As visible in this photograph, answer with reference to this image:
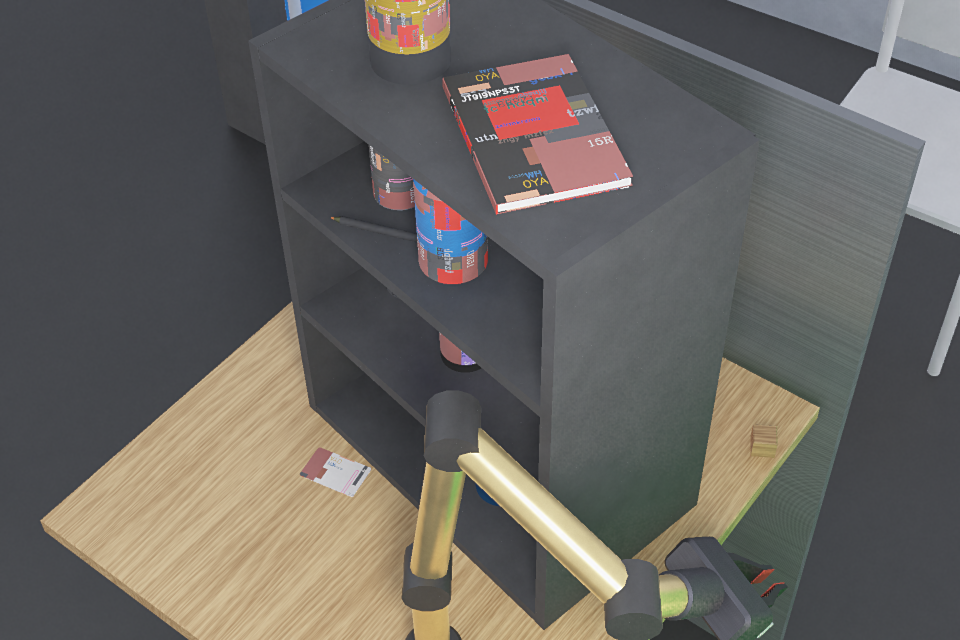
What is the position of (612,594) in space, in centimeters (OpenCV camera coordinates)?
(12.9, 26.7, 136.8)

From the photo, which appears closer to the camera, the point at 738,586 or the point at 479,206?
the point at 479,206

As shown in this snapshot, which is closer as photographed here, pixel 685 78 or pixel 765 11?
pixel 685 78

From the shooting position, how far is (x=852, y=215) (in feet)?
6.172

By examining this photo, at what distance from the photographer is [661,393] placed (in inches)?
63.67

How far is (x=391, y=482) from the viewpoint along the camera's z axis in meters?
1.934

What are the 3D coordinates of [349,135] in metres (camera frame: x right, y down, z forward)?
(-0.161, -0.227, 1.732)

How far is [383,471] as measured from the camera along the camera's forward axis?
1.936 meters

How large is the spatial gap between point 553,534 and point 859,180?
73.9cm

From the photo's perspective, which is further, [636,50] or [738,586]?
[636,50]

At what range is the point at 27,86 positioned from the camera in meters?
3.989

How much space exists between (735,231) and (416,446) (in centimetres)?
63.7

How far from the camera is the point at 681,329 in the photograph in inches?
61.28

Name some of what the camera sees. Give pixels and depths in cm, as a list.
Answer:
- cube [763,441]: 193.6 cm

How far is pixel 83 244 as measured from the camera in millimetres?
3555

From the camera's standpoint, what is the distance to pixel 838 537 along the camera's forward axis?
9.625 ft

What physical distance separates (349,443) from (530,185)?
72.4cm

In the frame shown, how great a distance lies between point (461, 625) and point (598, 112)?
0.708 metres
